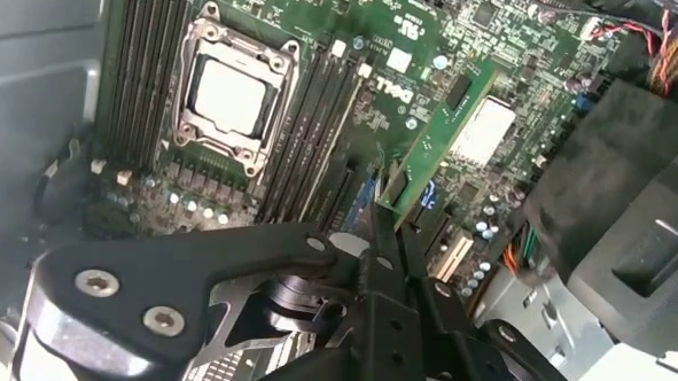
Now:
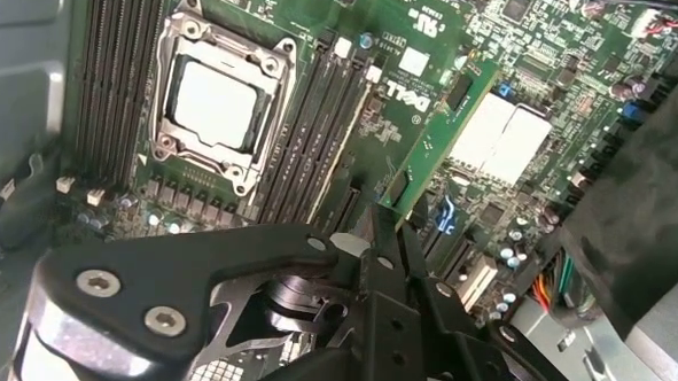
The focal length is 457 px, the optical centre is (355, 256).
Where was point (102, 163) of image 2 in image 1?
[130, 148]
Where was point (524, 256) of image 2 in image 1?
[497, 229]
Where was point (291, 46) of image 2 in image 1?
[295, 47]
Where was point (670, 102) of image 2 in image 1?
[609, 93]
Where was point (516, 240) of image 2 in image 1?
[490, 215]
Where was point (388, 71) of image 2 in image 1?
[377, 68]
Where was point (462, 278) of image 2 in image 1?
[443, 248]
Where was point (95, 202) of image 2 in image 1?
[124, 182]
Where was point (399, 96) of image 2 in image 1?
[387, 90]
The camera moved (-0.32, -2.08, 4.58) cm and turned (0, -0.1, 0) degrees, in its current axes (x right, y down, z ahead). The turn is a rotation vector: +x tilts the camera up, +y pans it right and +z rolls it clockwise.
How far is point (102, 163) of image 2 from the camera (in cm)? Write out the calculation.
Match in image 1: (130, 148)
Lens distortion: small
With the camera's turn undone = (130, 148) rotated by (0, 0.1, 0) degrees = (131, 148)
Disparity in x = 131 - 102 = 29 px
Pixels from centre = 131 - 355 = -224 px
Depth = (focal length * move right - pixels from centre * move ahead) / disparity = (457 * (-0.32) - (-224) * 4.58) / 29 = (-146.24 - (-1025.92)) / 29 = 879.68 / 29 = 30.3 cm
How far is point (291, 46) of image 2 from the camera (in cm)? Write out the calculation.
Match in image 1: (295, 47)
Lens distortion: small
With the camera's turn undone = (295, 47) rotated by (0, 0.1, 0) degrees = (296, 47)
Disparity in x = 296 - 291 = 5 px, too small to triangulate
Depth by eye ~ 25.4 cm
